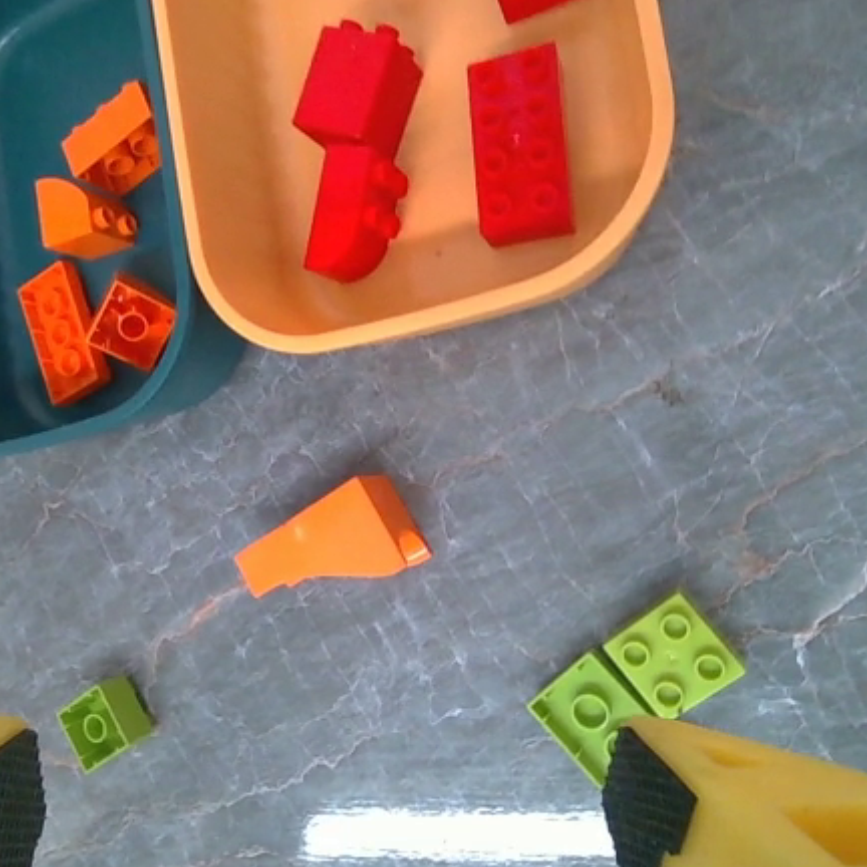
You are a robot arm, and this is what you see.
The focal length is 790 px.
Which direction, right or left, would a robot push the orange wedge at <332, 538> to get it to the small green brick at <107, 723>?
left
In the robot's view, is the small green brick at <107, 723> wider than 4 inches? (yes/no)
no
